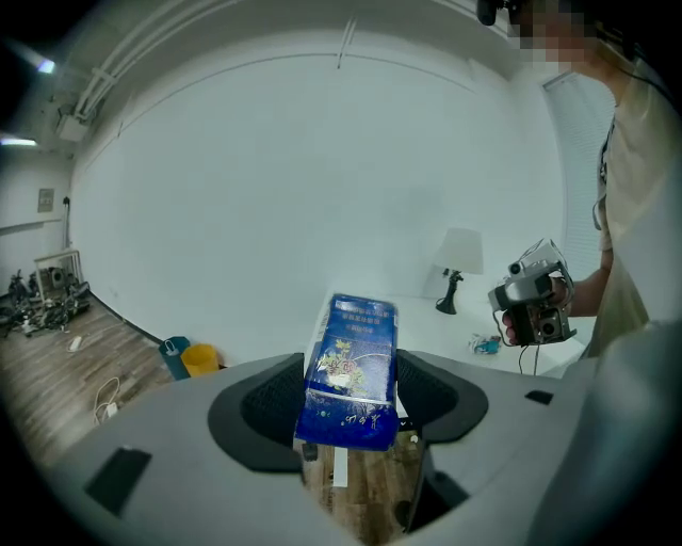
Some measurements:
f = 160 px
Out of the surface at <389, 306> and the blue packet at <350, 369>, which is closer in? blue packet at <350, 369>
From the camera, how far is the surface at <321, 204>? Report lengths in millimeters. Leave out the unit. 739
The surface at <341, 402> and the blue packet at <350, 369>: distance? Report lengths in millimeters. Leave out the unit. 21
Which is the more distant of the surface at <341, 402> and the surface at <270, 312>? surface at <270, 312>
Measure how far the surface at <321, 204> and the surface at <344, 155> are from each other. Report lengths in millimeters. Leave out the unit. 275
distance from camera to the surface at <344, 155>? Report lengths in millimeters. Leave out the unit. 688
